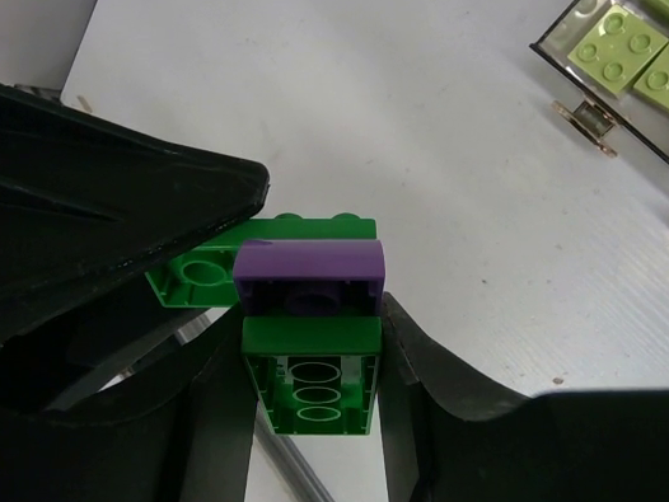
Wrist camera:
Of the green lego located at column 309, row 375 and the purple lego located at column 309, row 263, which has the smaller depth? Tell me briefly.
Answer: The purple lego.
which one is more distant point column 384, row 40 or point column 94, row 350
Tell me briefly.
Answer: Point column 384, row 40, I'd say.
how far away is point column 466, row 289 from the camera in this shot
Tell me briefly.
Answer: Its depth is about 0.319 m.
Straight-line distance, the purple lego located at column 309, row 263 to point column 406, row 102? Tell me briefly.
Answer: Just about 0.244 m.
